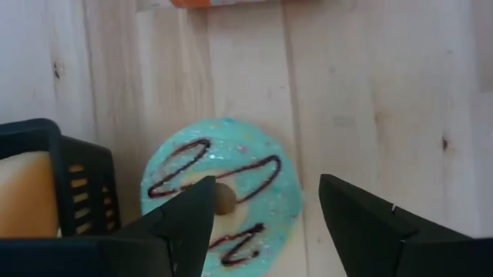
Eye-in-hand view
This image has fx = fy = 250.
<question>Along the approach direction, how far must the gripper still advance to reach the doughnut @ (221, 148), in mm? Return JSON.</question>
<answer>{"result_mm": 17}</answer>
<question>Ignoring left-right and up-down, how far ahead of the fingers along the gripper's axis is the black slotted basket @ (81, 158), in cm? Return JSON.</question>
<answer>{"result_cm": 1.3}</answer>
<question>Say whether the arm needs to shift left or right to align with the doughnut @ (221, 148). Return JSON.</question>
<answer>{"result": "left"}</answer>
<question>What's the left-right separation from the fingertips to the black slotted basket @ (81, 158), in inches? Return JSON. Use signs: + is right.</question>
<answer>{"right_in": -3.6}</answer>
